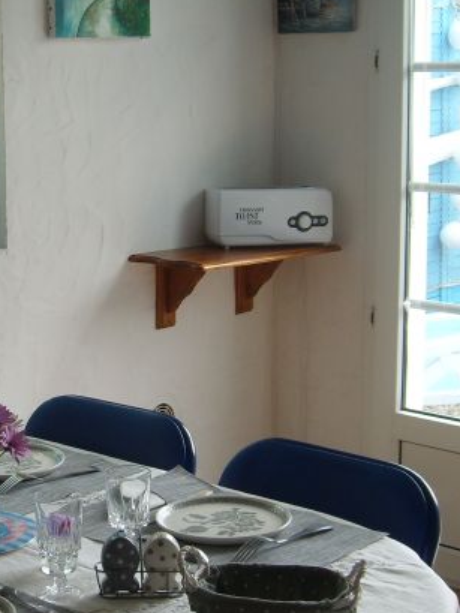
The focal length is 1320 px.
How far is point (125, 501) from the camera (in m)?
2.096
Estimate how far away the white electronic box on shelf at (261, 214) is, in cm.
379.1
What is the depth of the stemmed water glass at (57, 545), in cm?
196.4
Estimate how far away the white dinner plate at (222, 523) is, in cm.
221.5
